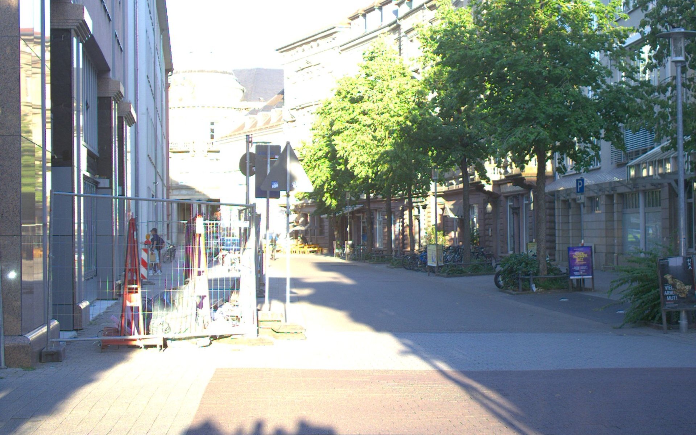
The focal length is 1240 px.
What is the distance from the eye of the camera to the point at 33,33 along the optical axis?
14.6 m

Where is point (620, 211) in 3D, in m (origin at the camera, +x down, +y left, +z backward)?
(-0.07, -10.57, -47.76)

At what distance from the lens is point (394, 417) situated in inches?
424

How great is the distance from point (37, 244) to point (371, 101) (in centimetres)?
5747

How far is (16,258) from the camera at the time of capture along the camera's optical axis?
47.5 ft

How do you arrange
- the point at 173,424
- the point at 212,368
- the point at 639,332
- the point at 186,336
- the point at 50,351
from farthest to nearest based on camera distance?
the point at 639,332, the point at 186,336, the point at 50,351, the point at 212,368, the point at 173,424

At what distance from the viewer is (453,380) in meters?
13.5

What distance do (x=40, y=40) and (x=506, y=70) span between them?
2426cm

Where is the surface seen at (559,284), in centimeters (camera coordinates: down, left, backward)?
(201, -604, -3511)

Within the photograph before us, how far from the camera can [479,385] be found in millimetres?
12977

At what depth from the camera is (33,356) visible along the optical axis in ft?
47.3

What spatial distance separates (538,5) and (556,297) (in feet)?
26.1

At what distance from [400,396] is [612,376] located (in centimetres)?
301

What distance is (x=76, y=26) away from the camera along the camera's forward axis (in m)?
21.1

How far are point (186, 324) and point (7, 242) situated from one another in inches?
151

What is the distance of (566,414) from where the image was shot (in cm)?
1078

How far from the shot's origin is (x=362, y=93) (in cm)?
7011

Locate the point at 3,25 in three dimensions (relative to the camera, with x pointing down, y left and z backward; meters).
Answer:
(-2.17, 3.99, -14.45)

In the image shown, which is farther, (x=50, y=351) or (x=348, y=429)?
(x=50, y=351)

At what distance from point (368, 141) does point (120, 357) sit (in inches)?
1899

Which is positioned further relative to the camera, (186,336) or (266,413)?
(186,336)

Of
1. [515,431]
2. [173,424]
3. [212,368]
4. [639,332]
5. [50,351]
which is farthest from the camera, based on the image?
[639,332]

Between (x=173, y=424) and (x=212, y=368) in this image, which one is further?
(x=212, y=368)
